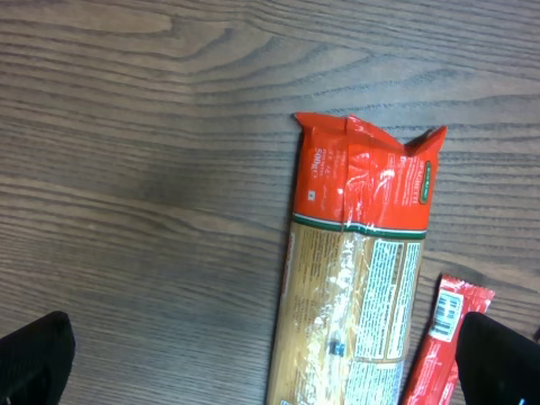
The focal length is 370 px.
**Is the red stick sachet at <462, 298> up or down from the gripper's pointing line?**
Shift down.

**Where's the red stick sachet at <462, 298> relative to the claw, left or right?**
Confirmed: right.

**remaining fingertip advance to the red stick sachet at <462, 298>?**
0.120 m or so.

